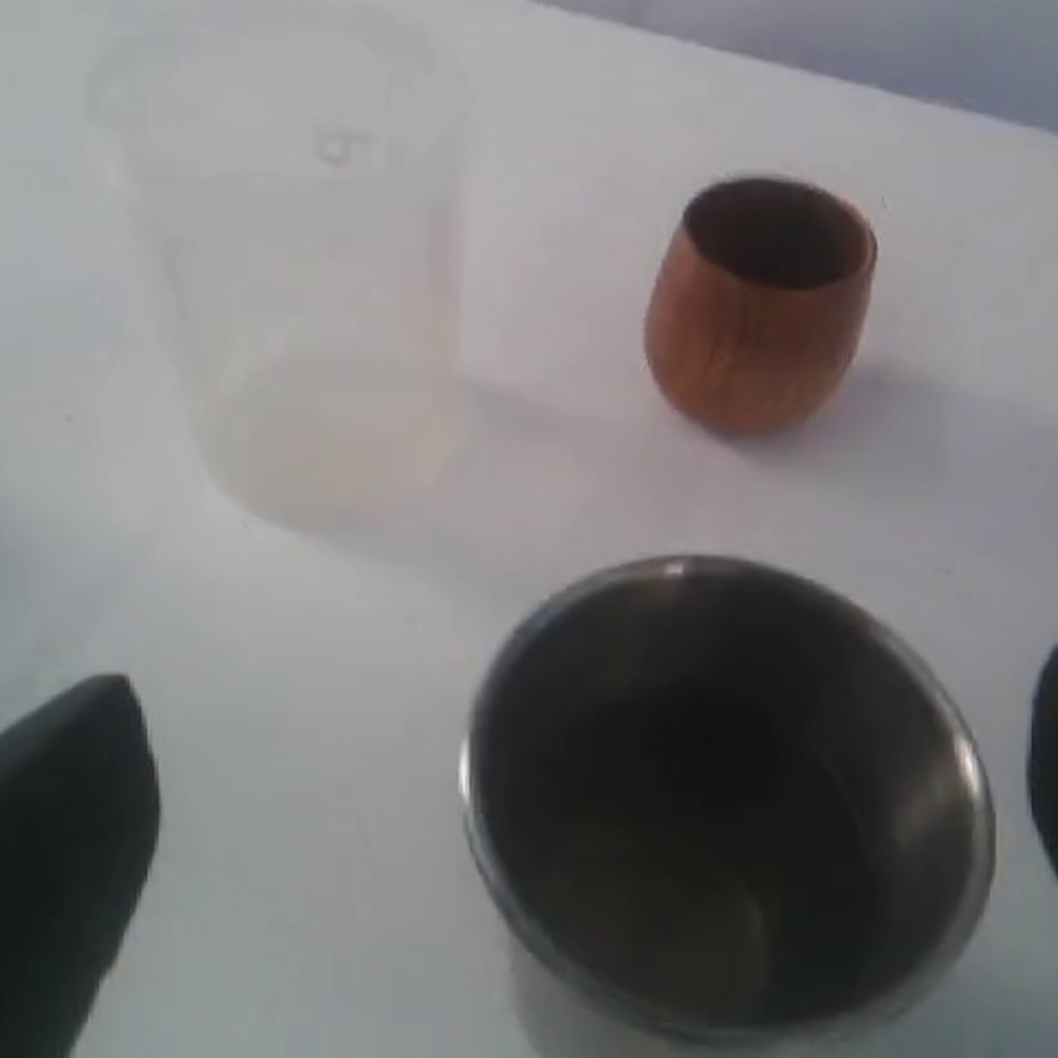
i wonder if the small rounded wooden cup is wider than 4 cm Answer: Yes
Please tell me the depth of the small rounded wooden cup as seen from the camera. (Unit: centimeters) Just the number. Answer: 36.7
